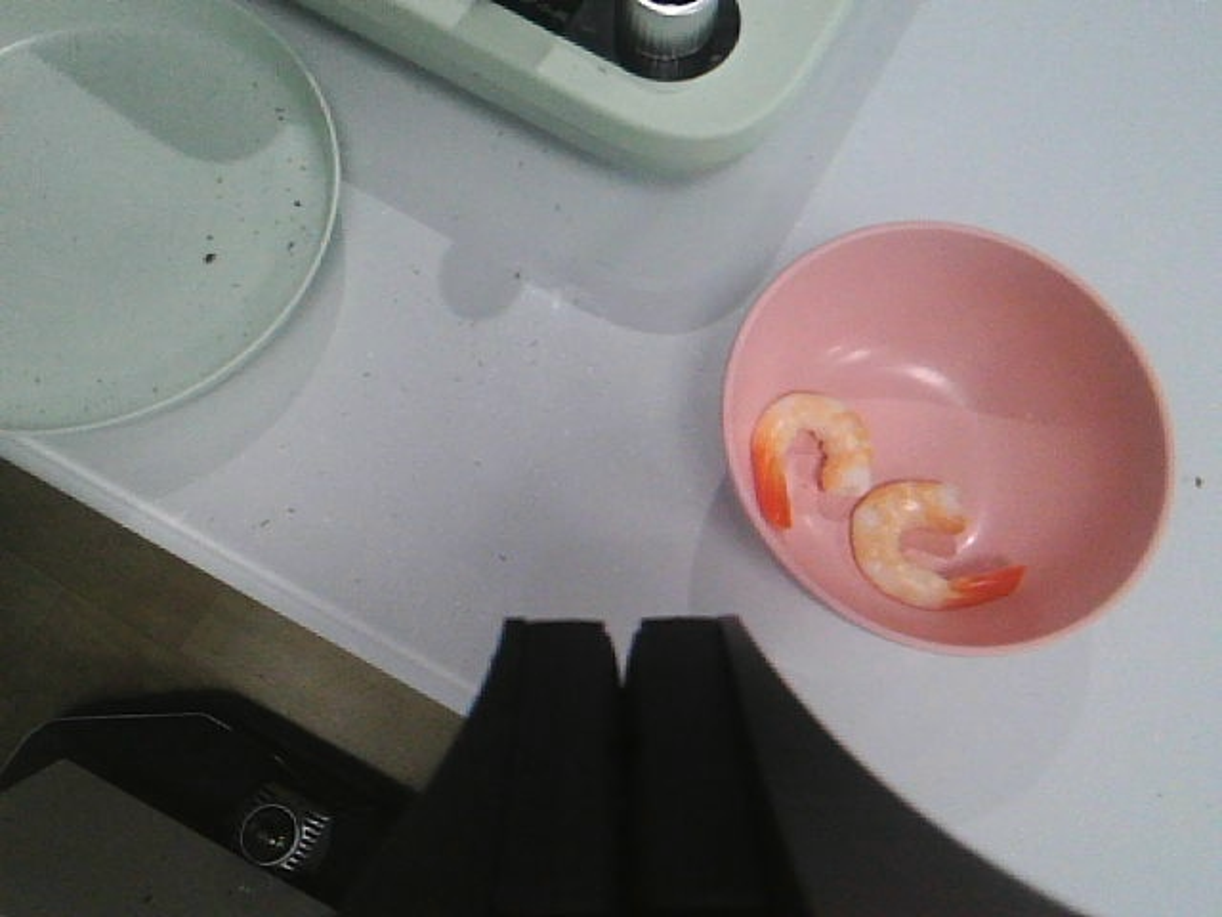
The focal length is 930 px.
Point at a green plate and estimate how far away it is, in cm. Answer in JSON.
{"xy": [172, 161], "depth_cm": 35.1}
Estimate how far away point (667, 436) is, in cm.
33.0
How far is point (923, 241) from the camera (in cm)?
29.6
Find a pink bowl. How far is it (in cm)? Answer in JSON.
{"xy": [995, 381], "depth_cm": 32.2}
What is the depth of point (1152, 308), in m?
0.36
